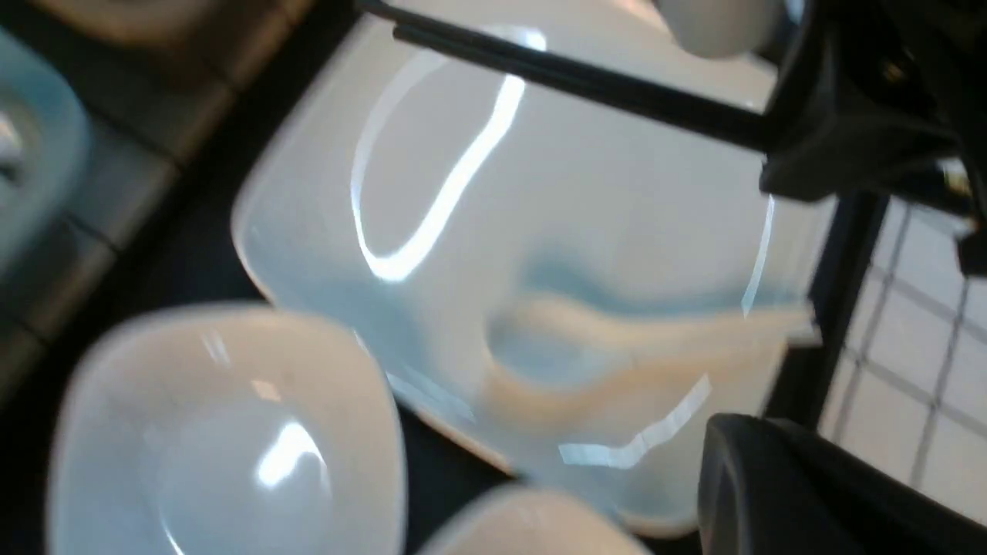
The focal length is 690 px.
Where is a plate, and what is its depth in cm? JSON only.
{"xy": [478, 192], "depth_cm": 32.4}
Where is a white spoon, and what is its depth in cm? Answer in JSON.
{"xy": [617, 362], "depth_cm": 30.7}
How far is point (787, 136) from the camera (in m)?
0.191
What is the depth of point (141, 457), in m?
0.273
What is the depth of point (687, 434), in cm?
29.8
